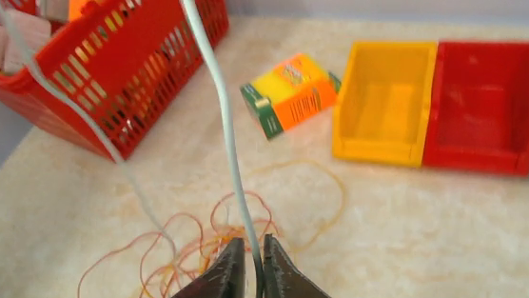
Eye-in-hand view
(1) Is the red plastic bin at pixel column 486, row 104 less or more of a hazard to an arm working on the right side of the view than to one on the left?
Solution: more
(2) After a horizontal flip (left swapped with right), which half of the image would the red plastic bin at pixel column 486, row 104 be in, right or left?
Solution: left
